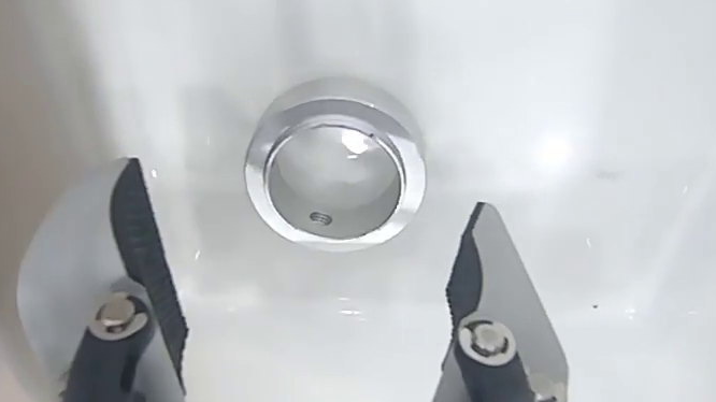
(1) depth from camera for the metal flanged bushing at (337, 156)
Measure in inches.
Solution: 5.5
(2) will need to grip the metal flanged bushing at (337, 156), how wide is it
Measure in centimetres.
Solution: 4.6
